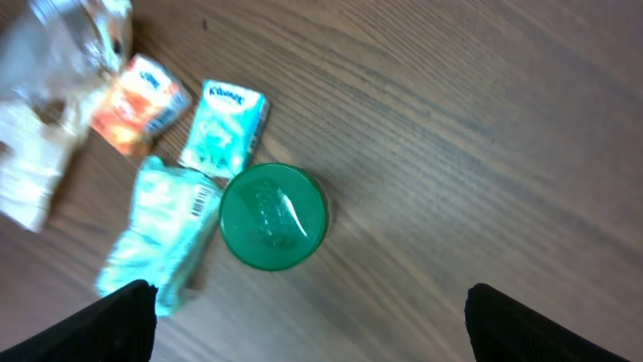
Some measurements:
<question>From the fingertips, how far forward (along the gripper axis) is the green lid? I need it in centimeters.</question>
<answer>9.5cm</answer>
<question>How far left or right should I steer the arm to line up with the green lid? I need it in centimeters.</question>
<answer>2.6cm left</answer>
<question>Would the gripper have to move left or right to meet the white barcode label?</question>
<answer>left</answer>
